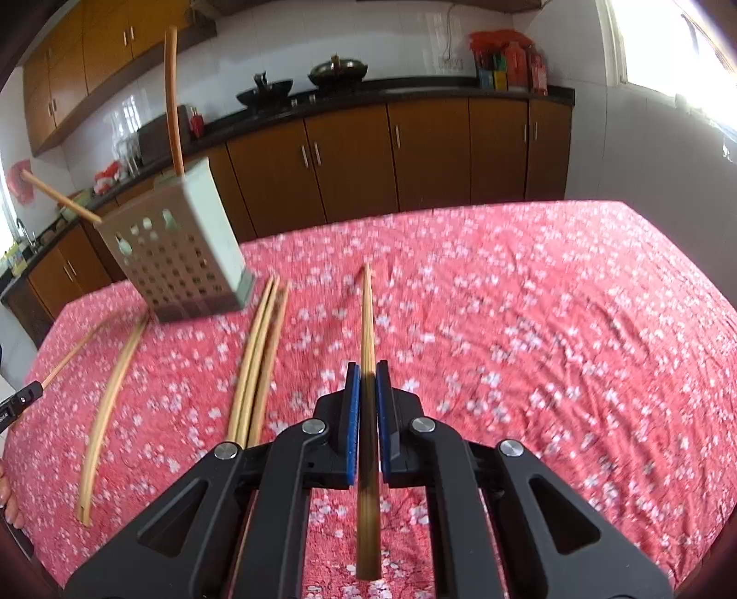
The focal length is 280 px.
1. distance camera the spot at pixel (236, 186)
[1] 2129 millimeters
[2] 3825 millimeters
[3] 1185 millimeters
3
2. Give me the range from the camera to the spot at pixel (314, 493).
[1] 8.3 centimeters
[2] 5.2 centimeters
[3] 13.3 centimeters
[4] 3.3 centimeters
3
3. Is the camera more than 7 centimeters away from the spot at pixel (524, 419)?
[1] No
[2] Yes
2
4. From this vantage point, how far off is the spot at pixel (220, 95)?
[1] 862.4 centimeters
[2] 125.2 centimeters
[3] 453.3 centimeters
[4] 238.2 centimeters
2
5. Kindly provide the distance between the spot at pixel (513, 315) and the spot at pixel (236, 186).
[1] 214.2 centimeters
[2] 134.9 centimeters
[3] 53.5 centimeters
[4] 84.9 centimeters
2
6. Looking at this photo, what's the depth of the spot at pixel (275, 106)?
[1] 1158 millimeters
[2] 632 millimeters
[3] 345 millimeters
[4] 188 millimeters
1
